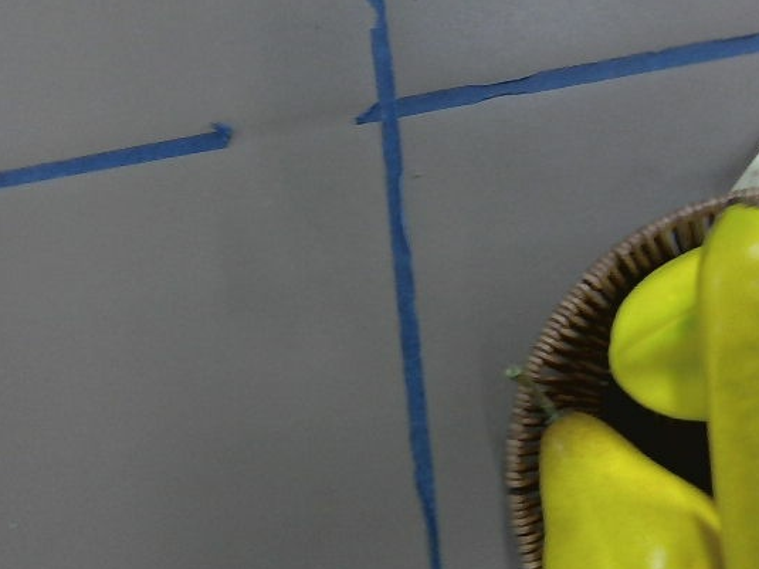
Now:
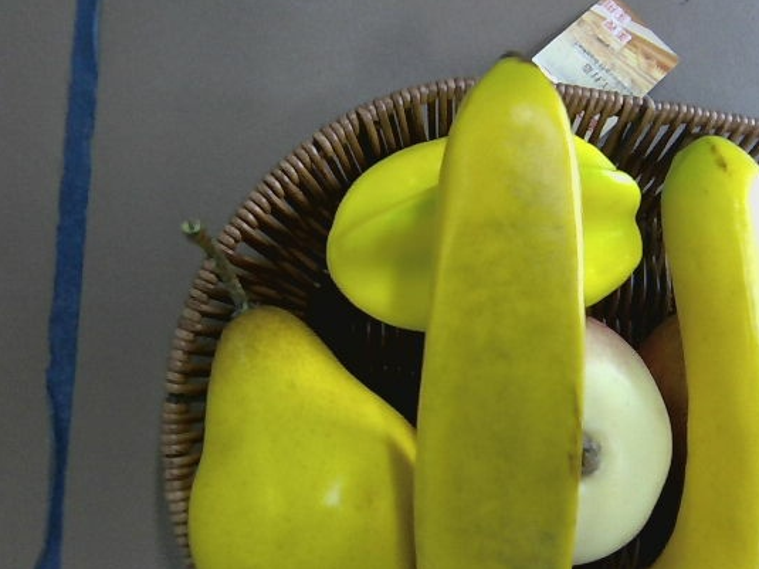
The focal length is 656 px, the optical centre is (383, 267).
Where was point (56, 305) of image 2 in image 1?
[412, 424]
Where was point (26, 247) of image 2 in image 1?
[386, 385]
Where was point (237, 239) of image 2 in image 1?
[540, 364]
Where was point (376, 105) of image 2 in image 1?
[628, 241]
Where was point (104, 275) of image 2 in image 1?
[441, 398]
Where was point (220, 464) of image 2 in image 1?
[565, 541]
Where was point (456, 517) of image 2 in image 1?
out of view
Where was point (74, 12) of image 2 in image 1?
[387, 213]
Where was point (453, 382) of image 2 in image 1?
[739, 472]
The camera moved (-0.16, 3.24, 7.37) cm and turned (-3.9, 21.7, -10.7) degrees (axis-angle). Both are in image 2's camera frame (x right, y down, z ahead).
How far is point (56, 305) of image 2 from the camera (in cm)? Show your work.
Same point in image 1: (412, 424)
Lens distortion: small
With the camera's turn undone = (412, 424) rotated by (3.9, -21.7, 10.7) degrees = (130, 364)
Parallax in x = 130 - 56 = 74 px
Pixels from centre = 130 - 383 = -253 px
Depth = (focal length × move right - pixels from centre × move ahead) / parallax = (656 × (-0.16) - (-253) × 7.37) / 74 = (-104.96 - (-1864.61)) / 74 = 1759.65 / 74 = 23.8 cm
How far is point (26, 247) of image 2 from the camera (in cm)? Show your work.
Same point in image 1: (386, 385)
Lens distortion: small
With the camera's turn undone = (386, 385) rotated by (3.9, -21.7, 10.7) degrees = (108, 321)
Parallax in x = 108 - 26 = 82 px
Pixels from centre = 108 - 383 = -275 px
Depth = (focal length × move right - pixels from centre × move ahead) / parallax = (656 × (-0.16) - (-275) × 7.37) / 82 = (-104.96 - (-2026.75)) / 82 = 1921.79 / 82 = 23.4 cm
